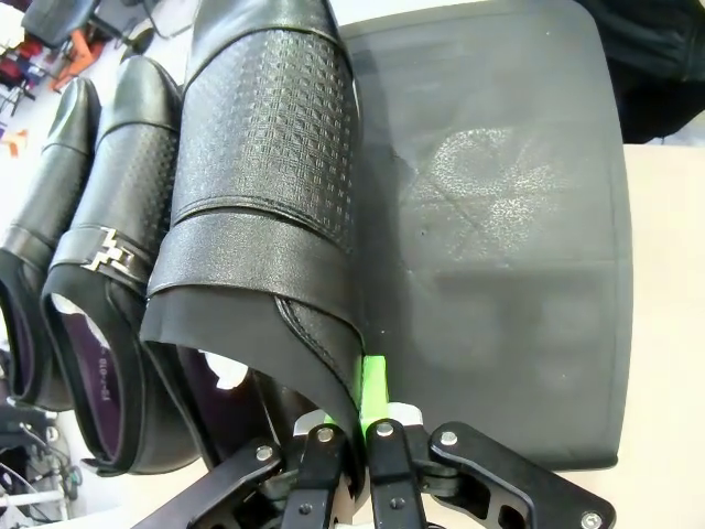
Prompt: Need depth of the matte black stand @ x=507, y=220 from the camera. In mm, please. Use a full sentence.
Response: Along the camera's viewing axis, the matte black stand @ x=507, y=220 is 181 millimetres out.

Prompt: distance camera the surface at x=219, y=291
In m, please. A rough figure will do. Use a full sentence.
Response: Looking through the camera, the surface at x=219, y=291 is about 0.10 metres away.

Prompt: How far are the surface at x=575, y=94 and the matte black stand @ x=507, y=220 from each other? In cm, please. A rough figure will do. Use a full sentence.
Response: The matte black stand @ x=507, y=220 lies at a distance from the surface at x=575, y=94 of about 7 centimetres.

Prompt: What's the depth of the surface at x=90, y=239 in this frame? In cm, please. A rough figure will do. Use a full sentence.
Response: The surface at x=90, y=239 sits 17 centimetres from the camera.

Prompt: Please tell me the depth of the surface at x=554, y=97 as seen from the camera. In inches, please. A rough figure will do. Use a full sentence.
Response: Measured from the camera, the surface at x=554, y=97 is 7 inches away.

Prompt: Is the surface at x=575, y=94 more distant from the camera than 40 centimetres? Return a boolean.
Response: False

